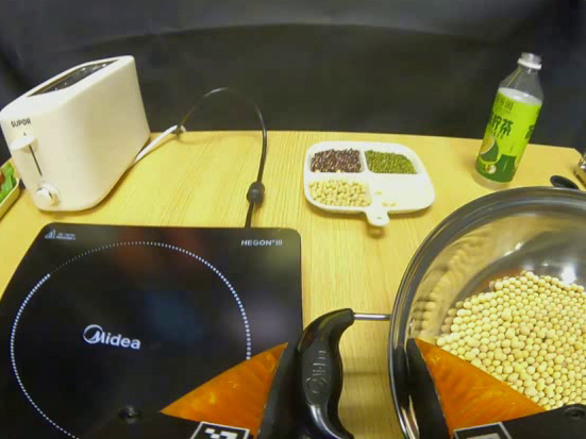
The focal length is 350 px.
- If you stretched a string from the green bottle @ (509, 123) straight to the steel pot @ (535, 239), how long would it be in millimeters?
- Roughly 201 mm
- Which has the larger depth value, the spot at (158, 13) or the black induction cooktop @ (143, 314)?
- The spot at (158, 13)
- The green bottle @ (509, 123) or the steel pot @ (535, 239), farther from camera?
- The green bottle
- Is the spot at (274, 193) more in the foreground than the spot at (352, 282)?
- No
- Please report the distance between the lens and the spot at (295, 175). Use millimeters.
- Roughly 435 mm
- The black induction cooktop @ (143, 314) from the spot at (295, 175), distance in millimeters?
- Roughly 281 mm
- Tell me the distance from the viewpoint to the spot at (221, 55). Use millimeters.
- Roughly 514 mm
